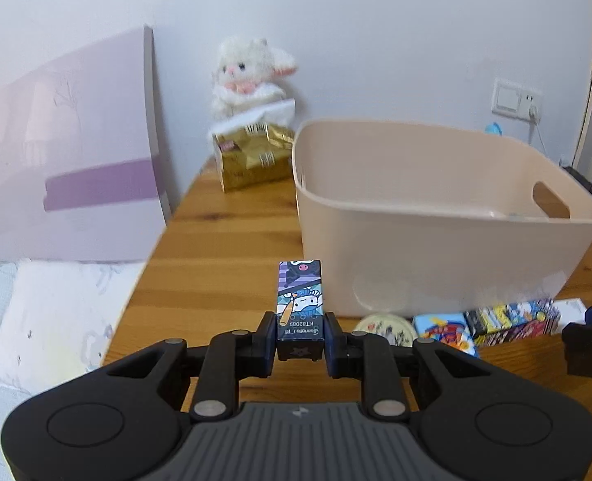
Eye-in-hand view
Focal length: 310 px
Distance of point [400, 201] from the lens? Close to 0.374 m.
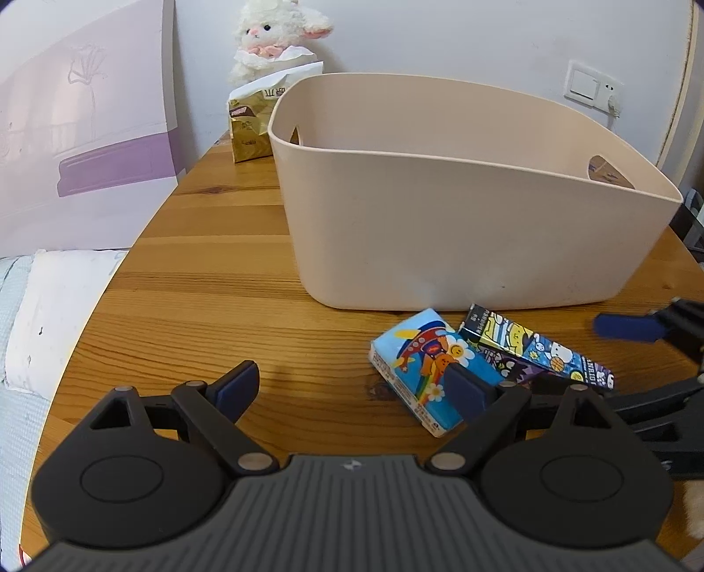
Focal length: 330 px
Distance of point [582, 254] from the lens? Close to 0.162 m.
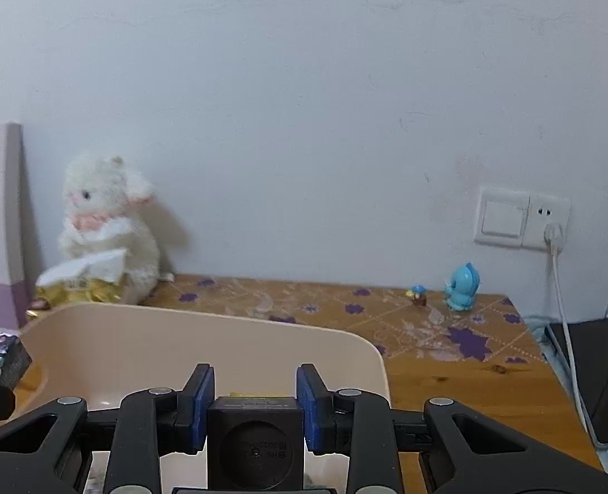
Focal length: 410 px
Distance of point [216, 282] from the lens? Close to 0.656 m.
